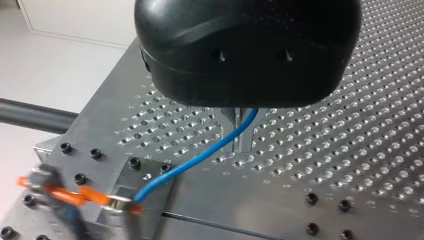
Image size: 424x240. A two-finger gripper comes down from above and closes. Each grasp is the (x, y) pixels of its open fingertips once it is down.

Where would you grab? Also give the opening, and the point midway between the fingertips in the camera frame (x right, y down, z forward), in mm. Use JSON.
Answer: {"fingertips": [[187, 133], [242, 158]], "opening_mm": 39, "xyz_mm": [0, 12, 190]}

